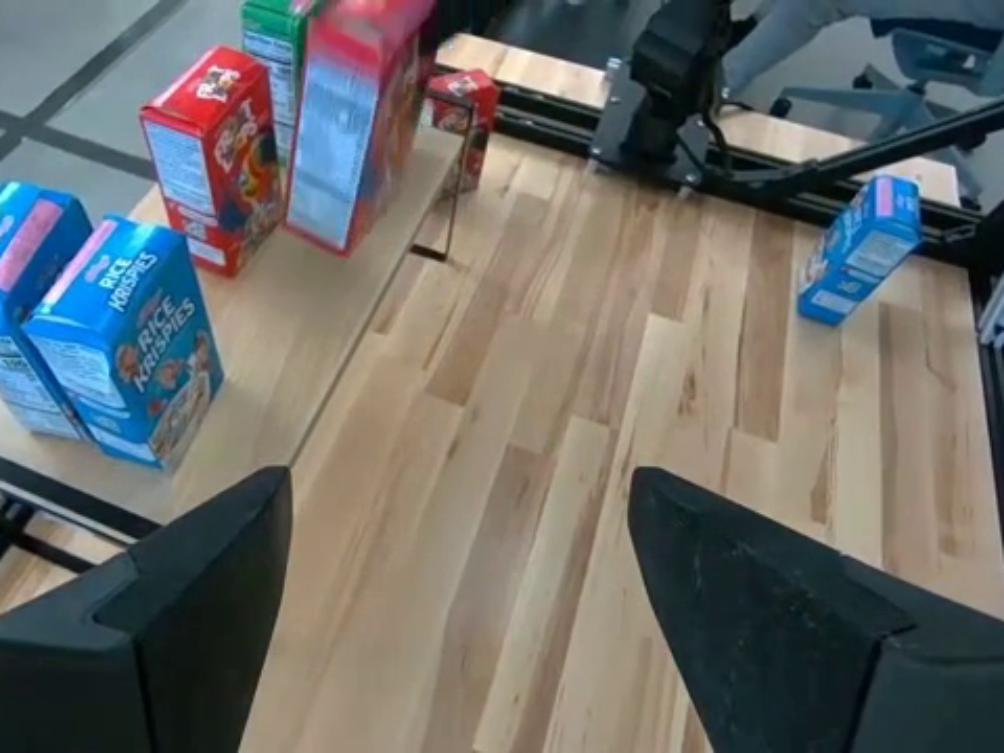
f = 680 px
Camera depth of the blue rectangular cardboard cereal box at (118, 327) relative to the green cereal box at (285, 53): closer.
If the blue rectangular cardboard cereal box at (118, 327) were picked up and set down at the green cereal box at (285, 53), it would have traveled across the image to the right.
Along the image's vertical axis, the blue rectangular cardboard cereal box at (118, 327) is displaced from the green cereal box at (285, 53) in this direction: down.
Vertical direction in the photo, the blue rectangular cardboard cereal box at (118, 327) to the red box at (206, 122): up.
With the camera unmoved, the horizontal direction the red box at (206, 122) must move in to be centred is right.
